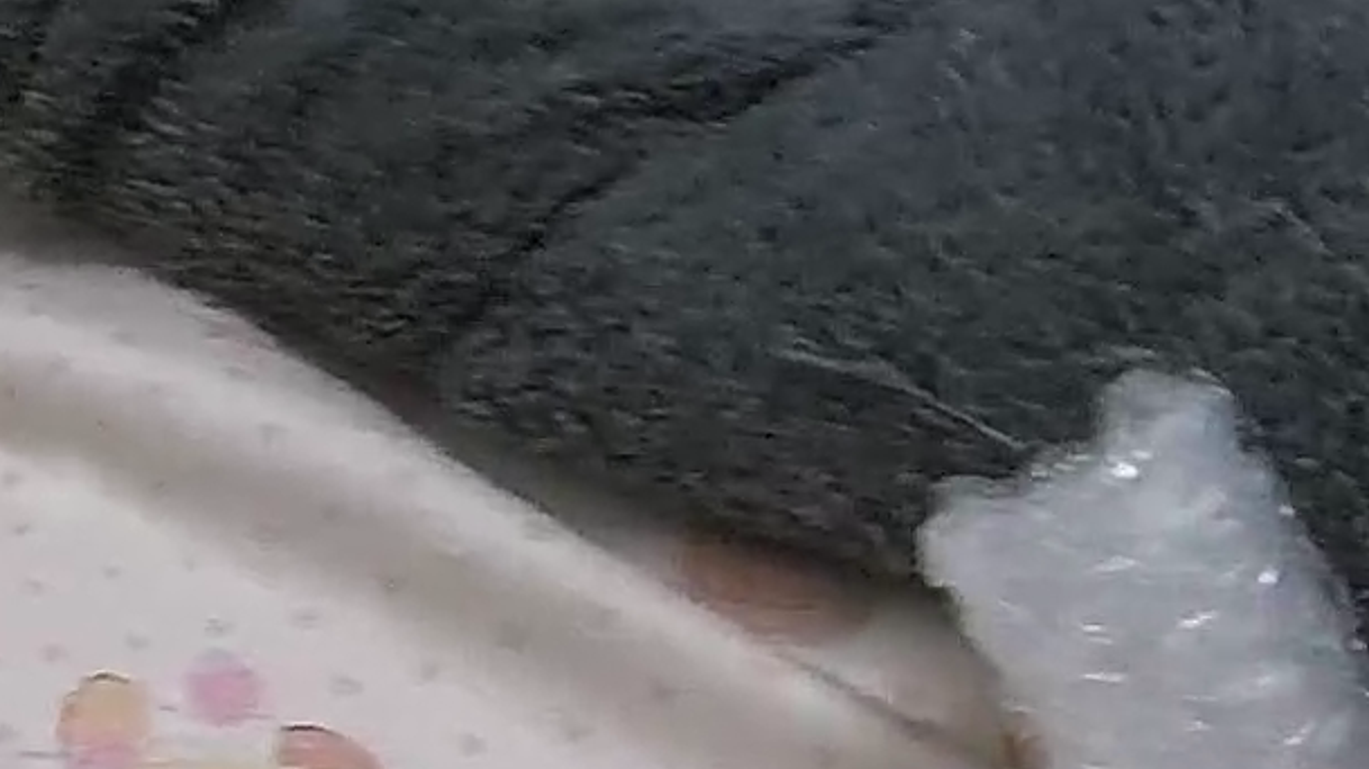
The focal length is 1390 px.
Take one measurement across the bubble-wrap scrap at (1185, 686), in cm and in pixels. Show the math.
Real span: about 3.7 cm
Edges: (1034, 763), (1345, 607)
Span in the image = sqrt((1345 - 1034)^2 + (763 - 607)^2) = 348 px
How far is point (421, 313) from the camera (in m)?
0.190
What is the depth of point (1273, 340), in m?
0.146
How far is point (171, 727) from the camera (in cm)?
17.1
